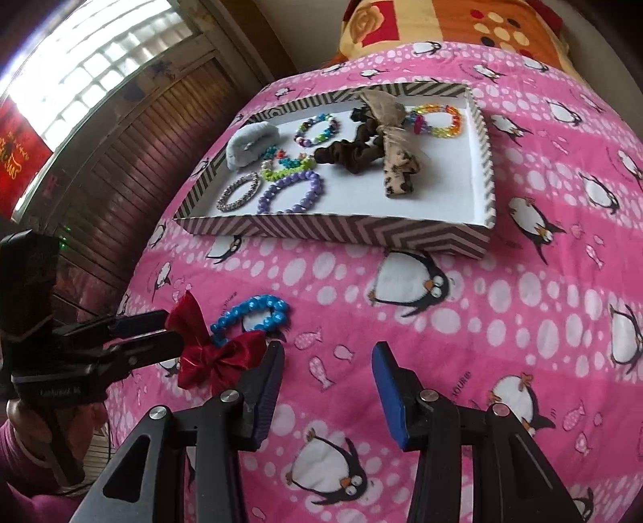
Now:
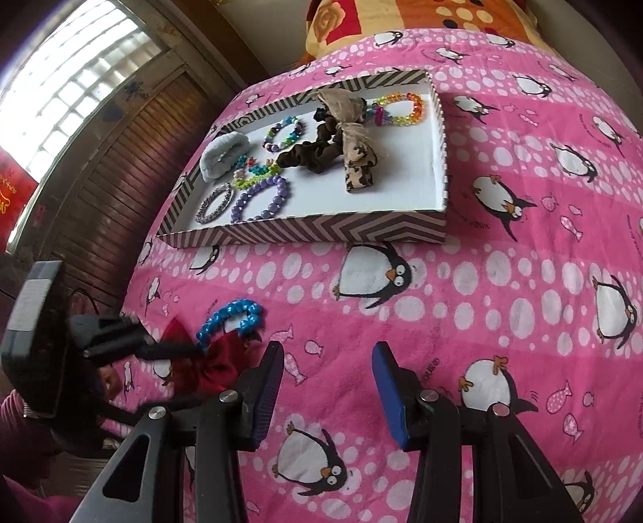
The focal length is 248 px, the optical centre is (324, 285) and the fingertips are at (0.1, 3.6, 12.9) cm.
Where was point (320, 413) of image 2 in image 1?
[345, 421]
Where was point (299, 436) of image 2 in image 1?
[320, 443]
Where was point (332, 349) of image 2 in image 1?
[364, 356]
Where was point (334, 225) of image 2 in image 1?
[377, 228]
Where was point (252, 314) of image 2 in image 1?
[278, 311]
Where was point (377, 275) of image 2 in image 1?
[415, 284]
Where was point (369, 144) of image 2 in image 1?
[412, 151]
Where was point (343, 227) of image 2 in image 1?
[387, 231]
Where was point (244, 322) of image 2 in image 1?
[267, 319]
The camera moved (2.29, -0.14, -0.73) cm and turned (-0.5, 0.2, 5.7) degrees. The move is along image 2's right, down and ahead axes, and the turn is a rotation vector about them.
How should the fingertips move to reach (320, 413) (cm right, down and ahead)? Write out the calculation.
Match in image 1: (345, 421)
Lens distortion: too large to triangulate
Depth by eye ≈ 14.2 cm
Right of the camera ≈ -0.2 cm
Down from the camera ≈ 8.1 cm
From the fingertips = (right, down, depth) - fingertips = (-0.2, 8.1, 14.2) - (0.1, 3.6, 12.9) = (-0.3, 4.5, 1.3) cm
Between the fingers? no
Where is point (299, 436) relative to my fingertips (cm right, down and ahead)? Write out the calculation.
Match in image 1: (320, 443)
Lens distortion: too large to triangulate
Depth by eye ≈ 14.0 cm
Right of the camera ≈ -1.6 cm
Down from the camera ≈ 9.9 cm
From the fingertips = (right, down, depth) - fingertips = (-1.6, 9.9, 14.0) - (0.1, 3.6, 12.9) = (-1.7, 6.3, 1.1) cm
Between the fingers? no
